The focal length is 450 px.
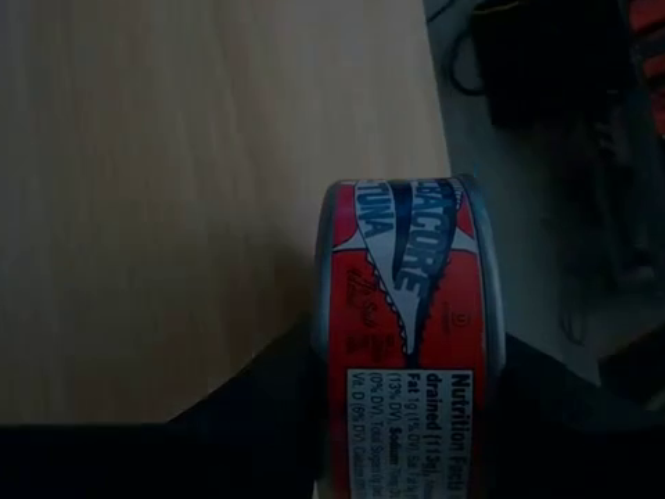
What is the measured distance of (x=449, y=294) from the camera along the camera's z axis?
0.075m

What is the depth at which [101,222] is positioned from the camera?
0.379 feet

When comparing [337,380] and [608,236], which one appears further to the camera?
[608,236]

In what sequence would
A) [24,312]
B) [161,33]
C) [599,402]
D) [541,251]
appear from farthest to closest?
[541,251] → [161,33] → [24,312] → [599,402]

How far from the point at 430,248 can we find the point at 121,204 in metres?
0.084

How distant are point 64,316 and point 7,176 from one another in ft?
0.114

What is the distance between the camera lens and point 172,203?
0.128 meters

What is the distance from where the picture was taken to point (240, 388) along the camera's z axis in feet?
0.216

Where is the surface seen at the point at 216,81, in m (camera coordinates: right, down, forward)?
(-0.037, -0.053, 0.142)

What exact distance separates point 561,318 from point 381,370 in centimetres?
217.5

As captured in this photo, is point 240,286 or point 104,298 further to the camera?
point 240,286

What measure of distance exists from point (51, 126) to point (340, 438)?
0.330 ft

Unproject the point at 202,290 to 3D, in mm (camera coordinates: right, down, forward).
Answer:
(-37, 12, 130)

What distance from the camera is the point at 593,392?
0.211 feet

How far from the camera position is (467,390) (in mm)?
73

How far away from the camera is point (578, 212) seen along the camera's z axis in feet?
6.812

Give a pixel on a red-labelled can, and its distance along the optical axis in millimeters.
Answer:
(409, 345), 74 millimeters

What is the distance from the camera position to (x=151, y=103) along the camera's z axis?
128mm
